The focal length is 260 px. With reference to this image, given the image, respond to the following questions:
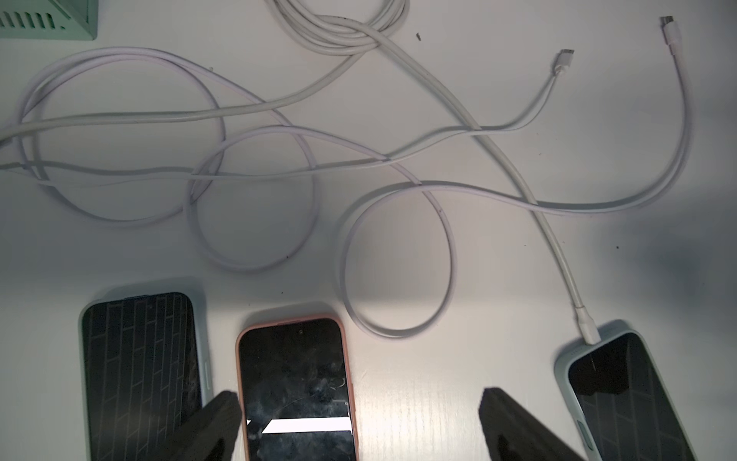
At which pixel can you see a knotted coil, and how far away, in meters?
[342,32], 0.203 meters

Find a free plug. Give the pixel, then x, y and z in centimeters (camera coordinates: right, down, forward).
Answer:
(564, 59), at (17.3, -14.5, 22.0)

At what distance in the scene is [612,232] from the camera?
0.213m

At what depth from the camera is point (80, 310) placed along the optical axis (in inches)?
6.79

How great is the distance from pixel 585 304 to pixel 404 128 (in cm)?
19.5

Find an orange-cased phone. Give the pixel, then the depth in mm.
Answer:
[295,383], 172 mm

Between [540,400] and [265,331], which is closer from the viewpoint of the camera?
[265,331]

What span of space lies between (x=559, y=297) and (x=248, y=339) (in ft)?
0.771

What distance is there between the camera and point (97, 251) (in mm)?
177

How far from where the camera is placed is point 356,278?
0.626ft

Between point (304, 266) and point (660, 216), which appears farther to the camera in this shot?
point (660, 216)

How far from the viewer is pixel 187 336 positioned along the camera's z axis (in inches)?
6.66

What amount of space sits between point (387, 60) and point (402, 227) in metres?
0.128

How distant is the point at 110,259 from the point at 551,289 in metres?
0.326

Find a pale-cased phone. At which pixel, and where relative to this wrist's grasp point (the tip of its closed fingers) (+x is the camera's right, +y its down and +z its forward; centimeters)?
[139, 371], offset (-14.3, 2.8, 7.0)

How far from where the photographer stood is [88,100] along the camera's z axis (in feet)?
0.607

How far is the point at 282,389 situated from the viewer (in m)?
0.171

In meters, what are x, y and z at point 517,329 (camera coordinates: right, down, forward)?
(0.120, 0.065, 0.199)

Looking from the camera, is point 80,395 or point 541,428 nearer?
point 541,428

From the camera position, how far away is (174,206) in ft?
0.605

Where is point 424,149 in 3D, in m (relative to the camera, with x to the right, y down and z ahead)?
(0.049, -0.066, 0.201)
